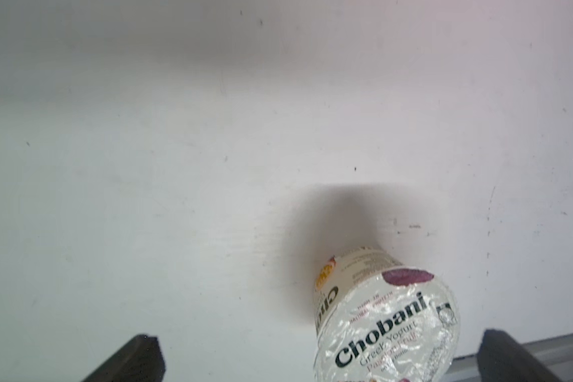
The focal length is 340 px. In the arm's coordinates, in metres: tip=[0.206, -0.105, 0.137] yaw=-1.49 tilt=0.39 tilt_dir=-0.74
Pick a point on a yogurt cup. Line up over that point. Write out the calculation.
Yogurt cup: at (386, 350)
Where the gripper would land: (264, 200)
Offset right in the image ≈ 0.064 m
Offset up in the image ≈ -0.078 m
Image right, in the arm's axes = (cos(yaw), sin(yaw)) = (cos(-1.49), sin(-1.49)) = (0.081, -0.997)
Image up, in the arm's axes = (-sin(yaw), cos(yaw)) = (0.997, 0.081)
Move = offset right * image right + offset up * image up = 0.064 * (0.081, -0.997) + (-0.078) * (0.997, 0.081) = (-0.073, -0.070) m
New position = tip + move = (0.206, -0.105) + (-0.073, -0.070) = (0.133, -0.175) m
Length of the move = sqrt((-0.073)^2 + (-0.070)^2) = 0.101 m
Lined up to begin with (within 0.02 m)? 0.101 >= 0.02, so no
